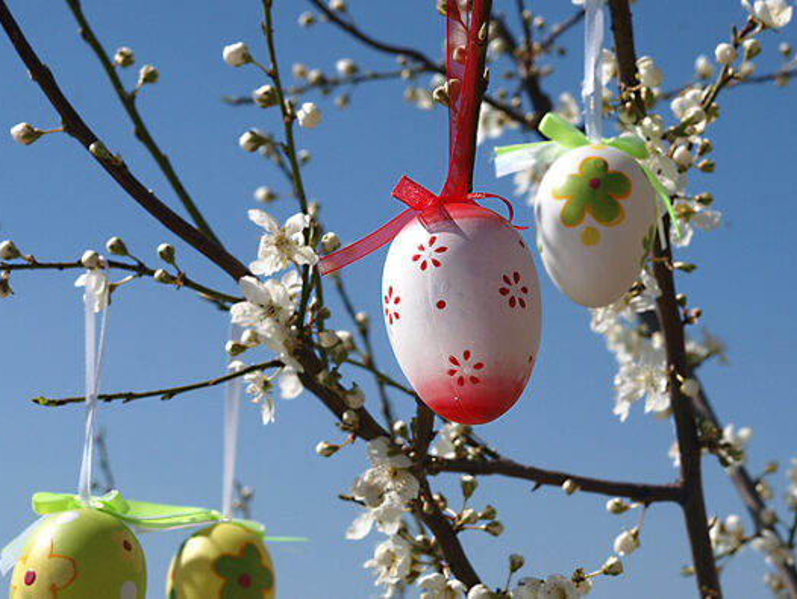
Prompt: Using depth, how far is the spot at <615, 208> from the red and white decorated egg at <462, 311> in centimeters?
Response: 10.0 cm

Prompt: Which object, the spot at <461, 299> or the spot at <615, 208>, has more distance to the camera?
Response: the spot at <615, 208>

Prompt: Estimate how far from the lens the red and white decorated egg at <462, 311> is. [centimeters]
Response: 48.2 cm

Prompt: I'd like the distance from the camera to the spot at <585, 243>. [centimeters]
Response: 56.4 cm

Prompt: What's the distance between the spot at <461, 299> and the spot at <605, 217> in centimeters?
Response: 9.5 cm

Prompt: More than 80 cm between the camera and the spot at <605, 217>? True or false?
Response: false

